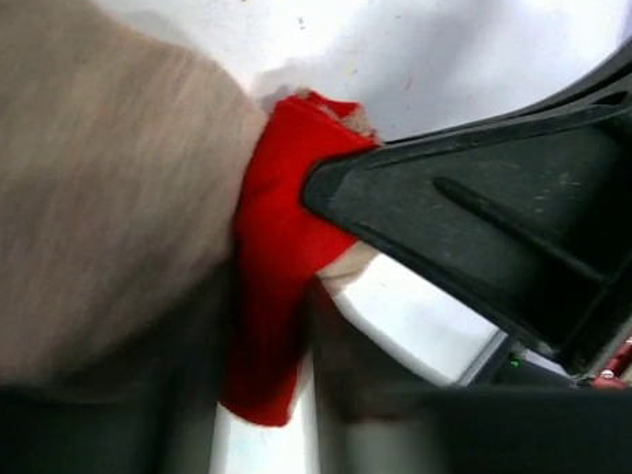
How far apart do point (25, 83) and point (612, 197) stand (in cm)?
13.9

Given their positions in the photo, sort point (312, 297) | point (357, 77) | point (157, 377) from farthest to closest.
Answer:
1. point (357, 77)
2. point (312, 297)
3. point (157, 377)

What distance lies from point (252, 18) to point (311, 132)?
0.034 meters

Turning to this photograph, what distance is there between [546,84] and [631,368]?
0.313 m

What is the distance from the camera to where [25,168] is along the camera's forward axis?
97 mm

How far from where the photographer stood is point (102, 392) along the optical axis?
0.219 ft

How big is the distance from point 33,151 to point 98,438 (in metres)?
0.068

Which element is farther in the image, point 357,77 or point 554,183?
point 357,77

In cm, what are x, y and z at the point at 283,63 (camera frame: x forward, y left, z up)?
(15.4, 0.9, 5.0)

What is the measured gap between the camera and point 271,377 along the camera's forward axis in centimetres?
14.2

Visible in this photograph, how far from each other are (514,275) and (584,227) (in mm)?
22

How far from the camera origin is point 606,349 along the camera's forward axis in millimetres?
132

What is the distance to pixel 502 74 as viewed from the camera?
0.311 m

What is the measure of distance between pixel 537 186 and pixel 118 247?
0.105 metres

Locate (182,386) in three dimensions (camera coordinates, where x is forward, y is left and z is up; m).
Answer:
(0.084, 0.021, -0.023)

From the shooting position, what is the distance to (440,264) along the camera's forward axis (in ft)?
0.483

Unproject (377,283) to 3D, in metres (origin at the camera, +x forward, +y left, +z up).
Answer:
(0.256, -0.029, -0.022)

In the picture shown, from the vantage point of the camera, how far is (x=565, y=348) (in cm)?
14.0

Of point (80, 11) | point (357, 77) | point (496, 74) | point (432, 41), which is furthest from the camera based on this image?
point (496, 74)

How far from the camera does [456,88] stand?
0.863ft

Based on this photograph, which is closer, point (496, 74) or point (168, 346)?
point (168, 346)

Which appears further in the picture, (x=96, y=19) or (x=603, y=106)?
(x=603, y=106)

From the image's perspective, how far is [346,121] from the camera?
15.1 centimetres
